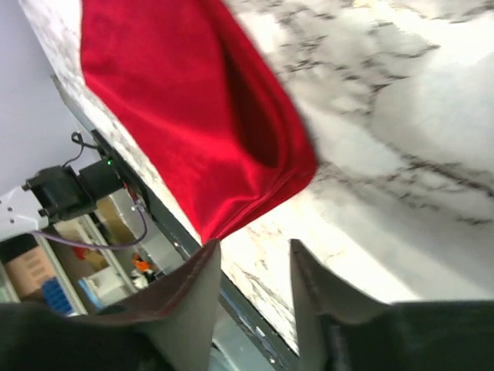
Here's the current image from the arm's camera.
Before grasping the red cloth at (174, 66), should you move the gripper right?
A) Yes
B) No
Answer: B
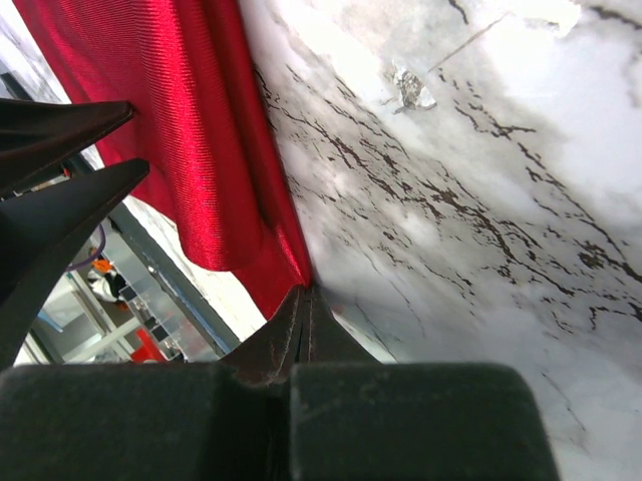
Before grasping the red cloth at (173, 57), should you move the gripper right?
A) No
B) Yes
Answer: A
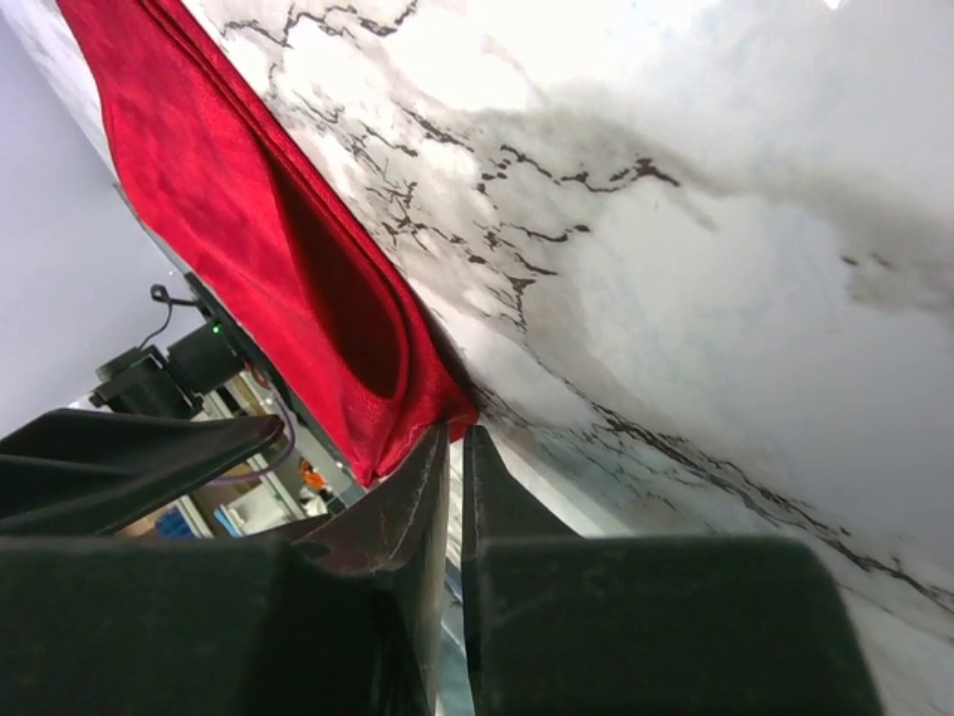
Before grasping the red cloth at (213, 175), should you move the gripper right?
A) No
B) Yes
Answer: A
